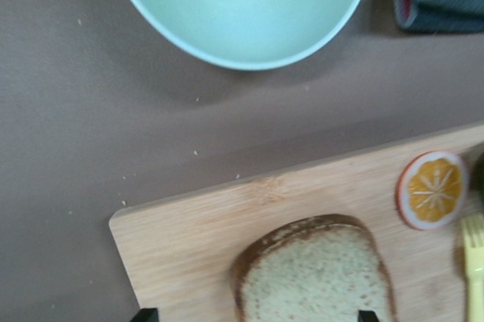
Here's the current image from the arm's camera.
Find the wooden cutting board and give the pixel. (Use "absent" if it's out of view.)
220,219
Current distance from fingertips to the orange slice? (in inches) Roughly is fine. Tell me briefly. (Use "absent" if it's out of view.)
Approximately 6 inches.
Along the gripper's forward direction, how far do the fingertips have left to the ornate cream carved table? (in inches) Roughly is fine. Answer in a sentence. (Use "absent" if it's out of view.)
absent
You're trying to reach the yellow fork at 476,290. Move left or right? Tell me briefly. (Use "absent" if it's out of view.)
Right, as far as I can tell.
